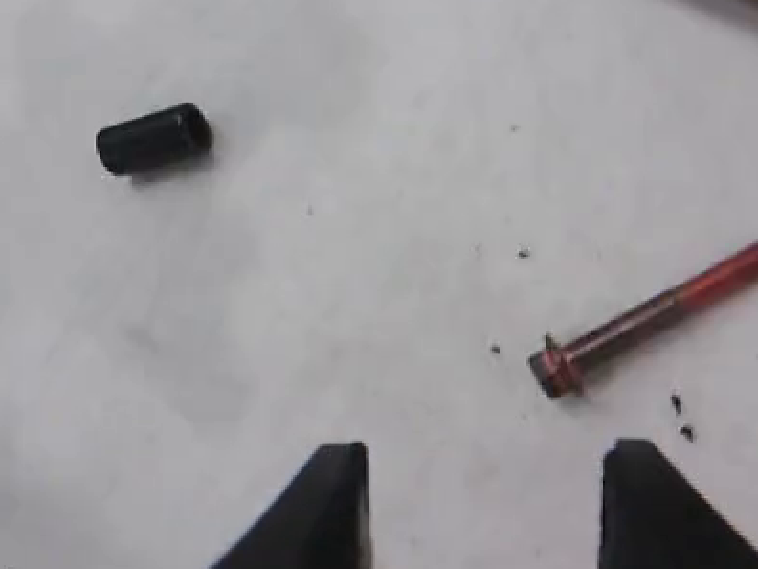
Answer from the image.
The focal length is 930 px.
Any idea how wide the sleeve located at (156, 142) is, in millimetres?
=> 18 millimetres.
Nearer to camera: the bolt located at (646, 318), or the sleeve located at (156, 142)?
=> The bolt.
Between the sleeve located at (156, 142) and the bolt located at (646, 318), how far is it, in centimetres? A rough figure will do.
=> 17 centimetres.
